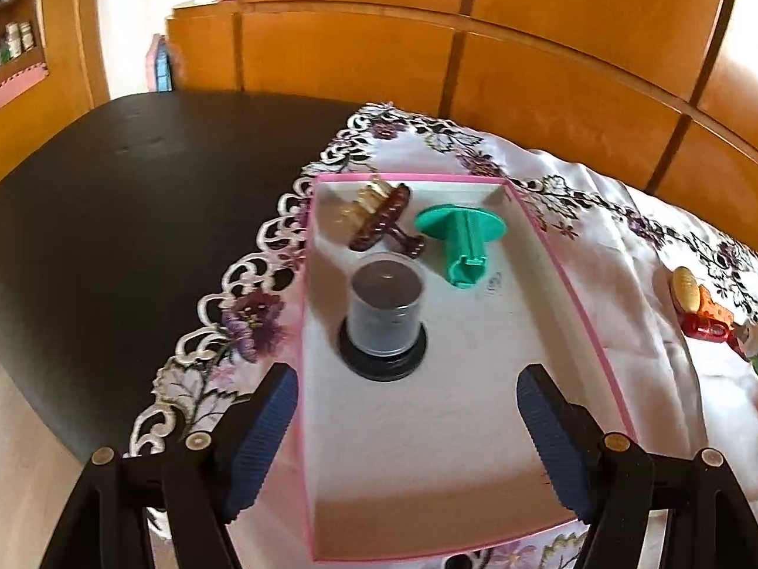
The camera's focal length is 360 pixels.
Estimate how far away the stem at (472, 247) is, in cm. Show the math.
Real size ≈ 6.4 cm
Edge pixels: (447, 203), (487, 272)
Apparent size = √((487 - 447)² + (272 - 203)²) = 80 px
Distance = focal length · real size / apparent size = 360 · 6.4 / 80 = 28.8 cm
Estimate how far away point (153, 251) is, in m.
0.269
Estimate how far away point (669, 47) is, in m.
0.348
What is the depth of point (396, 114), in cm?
49.8
